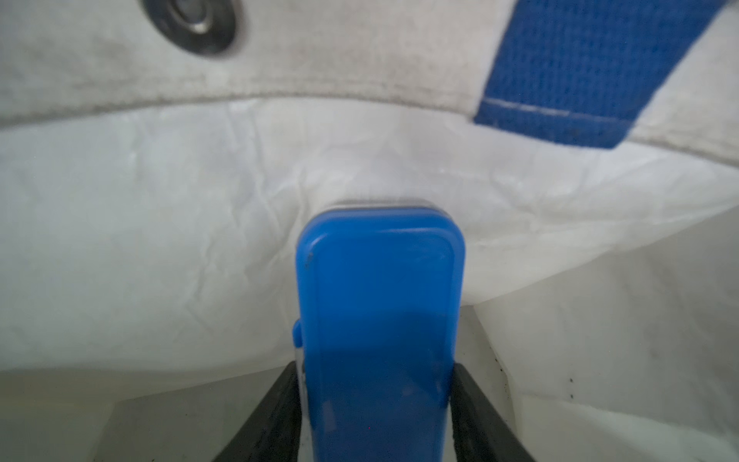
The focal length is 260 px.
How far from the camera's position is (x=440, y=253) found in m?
0.064

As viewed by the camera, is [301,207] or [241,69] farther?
[301,207]

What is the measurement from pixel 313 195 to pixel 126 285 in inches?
2.26

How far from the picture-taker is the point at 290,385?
0.084 metres

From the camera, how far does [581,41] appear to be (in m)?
0.047

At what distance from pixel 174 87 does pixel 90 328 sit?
79 mm

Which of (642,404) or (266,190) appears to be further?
(642,404)

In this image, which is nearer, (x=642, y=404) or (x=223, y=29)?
(x=223, y=29)

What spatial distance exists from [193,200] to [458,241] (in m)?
0.064

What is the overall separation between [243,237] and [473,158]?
65 millimetres

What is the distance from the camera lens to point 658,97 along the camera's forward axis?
0.050 m

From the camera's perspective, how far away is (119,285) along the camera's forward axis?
0.070m

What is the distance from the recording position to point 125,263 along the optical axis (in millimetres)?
66

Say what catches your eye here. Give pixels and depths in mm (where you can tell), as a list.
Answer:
- blue case (380, 288)
- canvas bag (160, 260): 69 mm

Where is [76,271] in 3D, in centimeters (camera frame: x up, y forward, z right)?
(-1.0, 6.2, -7.3)

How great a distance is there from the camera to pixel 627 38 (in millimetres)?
45

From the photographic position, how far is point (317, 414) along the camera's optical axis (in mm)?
78

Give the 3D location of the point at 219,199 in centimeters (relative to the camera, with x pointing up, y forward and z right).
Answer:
(0.7, 6.3, -3.8)
